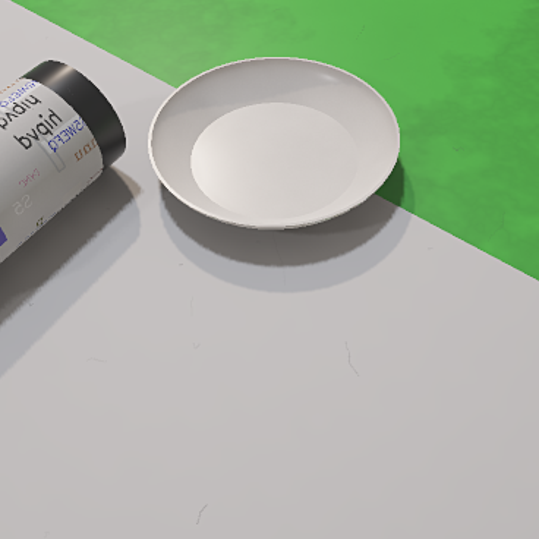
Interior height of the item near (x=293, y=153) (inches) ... 0.6
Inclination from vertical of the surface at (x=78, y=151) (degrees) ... 17
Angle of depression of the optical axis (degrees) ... 54
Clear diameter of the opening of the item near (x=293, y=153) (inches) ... 4.3
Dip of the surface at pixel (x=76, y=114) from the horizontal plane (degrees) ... 47
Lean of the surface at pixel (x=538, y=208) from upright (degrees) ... 90
